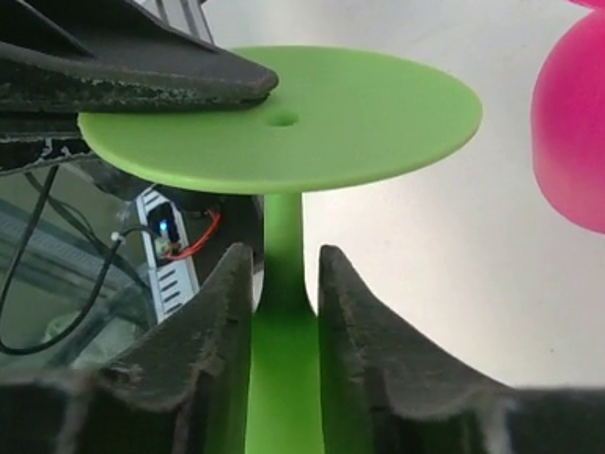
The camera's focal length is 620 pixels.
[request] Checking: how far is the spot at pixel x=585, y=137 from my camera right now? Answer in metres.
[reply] About 0.229 metres from the camera.
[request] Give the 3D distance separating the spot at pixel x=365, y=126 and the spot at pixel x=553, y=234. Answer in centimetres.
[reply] Somewhere around 32.2 centimetres.
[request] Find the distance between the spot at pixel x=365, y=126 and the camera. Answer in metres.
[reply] I'd estimate 0.118 metres.
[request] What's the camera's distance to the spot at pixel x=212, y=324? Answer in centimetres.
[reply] I'd say 9.5 centimetres.
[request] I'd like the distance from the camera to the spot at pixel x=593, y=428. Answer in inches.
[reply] Maybe 1.3 inches.
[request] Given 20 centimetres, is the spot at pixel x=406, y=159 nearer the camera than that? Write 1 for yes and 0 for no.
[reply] 1
